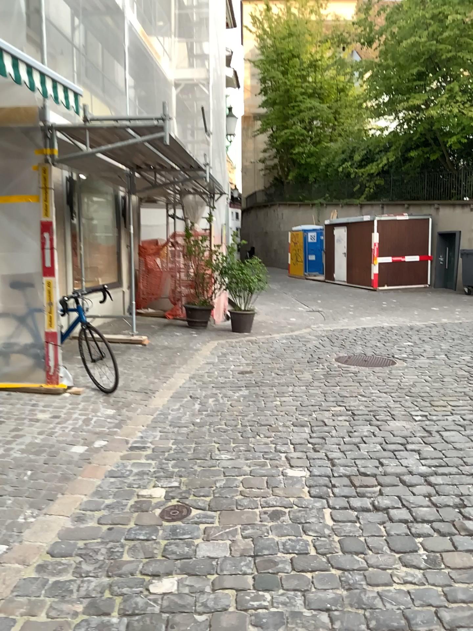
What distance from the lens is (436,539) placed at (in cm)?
253

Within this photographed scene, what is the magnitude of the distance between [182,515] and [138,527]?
9.6 inches

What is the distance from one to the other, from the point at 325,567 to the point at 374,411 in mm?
2257

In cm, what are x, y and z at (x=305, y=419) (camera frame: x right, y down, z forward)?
(55, 86, 427)

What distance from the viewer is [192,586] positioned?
87.7 inches

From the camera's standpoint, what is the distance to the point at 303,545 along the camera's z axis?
8.25 ft

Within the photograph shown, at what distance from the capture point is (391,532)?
260cm

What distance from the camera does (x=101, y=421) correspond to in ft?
13.6

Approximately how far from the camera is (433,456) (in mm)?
3482

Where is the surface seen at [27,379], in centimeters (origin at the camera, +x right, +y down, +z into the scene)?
(-197, 62, 493)

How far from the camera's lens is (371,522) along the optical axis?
8.85 ft

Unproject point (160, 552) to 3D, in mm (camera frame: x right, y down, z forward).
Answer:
(-363, 1118, 2465)

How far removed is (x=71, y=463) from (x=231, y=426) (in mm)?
1251

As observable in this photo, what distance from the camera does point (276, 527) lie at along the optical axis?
8.76ft

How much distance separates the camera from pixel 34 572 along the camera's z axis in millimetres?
2334
